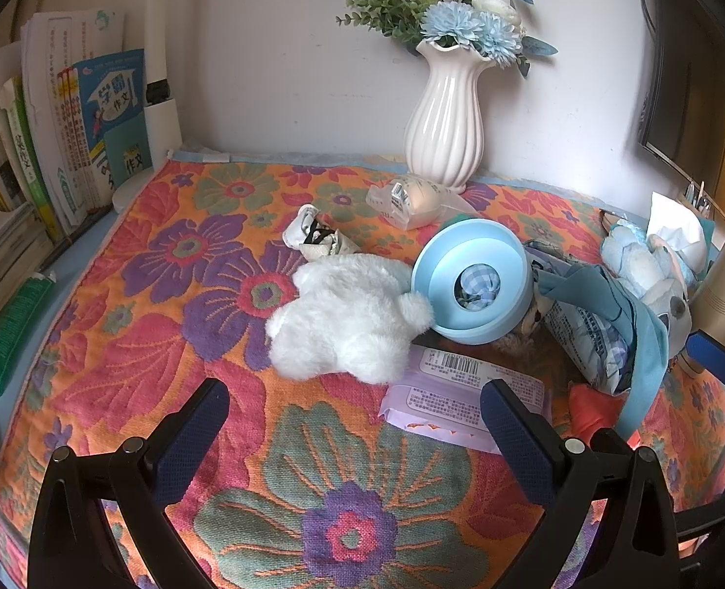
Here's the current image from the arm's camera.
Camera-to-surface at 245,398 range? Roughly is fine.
13 centimeters from the camera.
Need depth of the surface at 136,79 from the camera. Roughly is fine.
That's 25 centimeters.
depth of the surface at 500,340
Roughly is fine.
Estimated at 15 centimeters.
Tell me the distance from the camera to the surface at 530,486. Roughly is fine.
I'd estimate 6 centimeters.
